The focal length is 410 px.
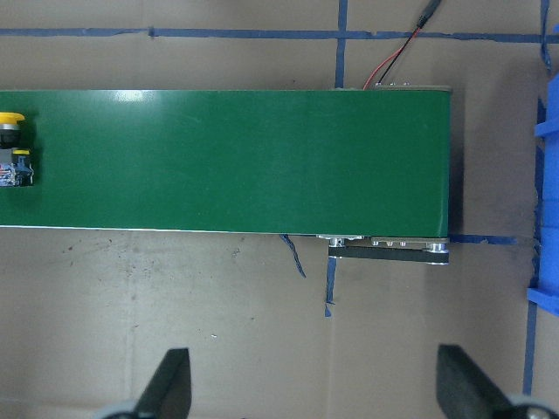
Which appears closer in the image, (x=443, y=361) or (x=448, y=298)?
(x=443, y=361)

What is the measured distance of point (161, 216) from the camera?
1.411ft

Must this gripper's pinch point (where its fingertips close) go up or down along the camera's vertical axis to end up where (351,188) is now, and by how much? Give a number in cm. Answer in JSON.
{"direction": "up", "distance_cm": 8.0}

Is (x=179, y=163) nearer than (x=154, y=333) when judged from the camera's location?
Yes

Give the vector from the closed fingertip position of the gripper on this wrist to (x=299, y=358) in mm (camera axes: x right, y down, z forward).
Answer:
(11, 124, 340)

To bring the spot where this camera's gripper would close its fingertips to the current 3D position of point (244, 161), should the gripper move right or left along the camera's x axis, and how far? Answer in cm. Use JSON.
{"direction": "left", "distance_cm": 4.9}

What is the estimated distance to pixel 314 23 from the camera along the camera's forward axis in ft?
1.588

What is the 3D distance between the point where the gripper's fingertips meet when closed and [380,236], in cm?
27.0

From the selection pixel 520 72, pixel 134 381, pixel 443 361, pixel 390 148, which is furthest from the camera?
pixel 134 381

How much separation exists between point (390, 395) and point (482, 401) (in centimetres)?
42.8

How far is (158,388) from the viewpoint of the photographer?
11.8cm

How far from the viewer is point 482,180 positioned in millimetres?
478

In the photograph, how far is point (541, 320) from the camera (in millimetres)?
480

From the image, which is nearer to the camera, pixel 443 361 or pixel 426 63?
pixel 443 361

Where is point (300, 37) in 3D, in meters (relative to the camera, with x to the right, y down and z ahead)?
(0.024, -0.209, 0.486)

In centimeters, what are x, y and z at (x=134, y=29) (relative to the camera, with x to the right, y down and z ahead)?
(-17.9, -22.4, 49.8)

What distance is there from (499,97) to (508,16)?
9.4cm

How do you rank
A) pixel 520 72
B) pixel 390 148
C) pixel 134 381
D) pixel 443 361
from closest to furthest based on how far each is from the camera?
pixel 443 361 → pixel 390 148 → pixel 520 72 → pixel 134 381

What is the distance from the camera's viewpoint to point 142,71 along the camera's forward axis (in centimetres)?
50.0

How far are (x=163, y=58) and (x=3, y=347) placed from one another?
424 mm

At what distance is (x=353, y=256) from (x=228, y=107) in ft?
0.672

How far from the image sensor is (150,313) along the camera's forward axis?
509 millimetres

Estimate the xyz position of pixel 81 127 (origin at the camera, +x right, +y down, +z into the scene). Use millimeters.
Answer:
(-214, -91, 436)

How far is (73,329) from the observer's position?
0.515m

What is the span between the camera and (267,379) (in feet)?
1.653

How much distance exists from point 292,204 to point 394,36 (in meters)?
0.242

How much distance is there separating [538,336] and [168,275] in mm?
454
